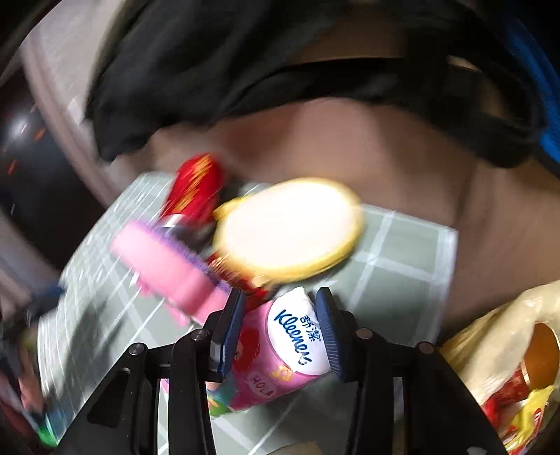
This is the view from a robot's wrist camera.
[request] What depth would a depth sensor at the camera report for the pink Kleenex tissue pack?
[reply] It's 97 millimetres away.
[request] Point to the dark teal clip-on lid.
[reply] I can't find the dark teal clip-on lid in this picture.
[request] Where in the image do you see a pale yellow round lid, and how far from the camera (in mm)?
[reply] (288,228), 155 millimetres
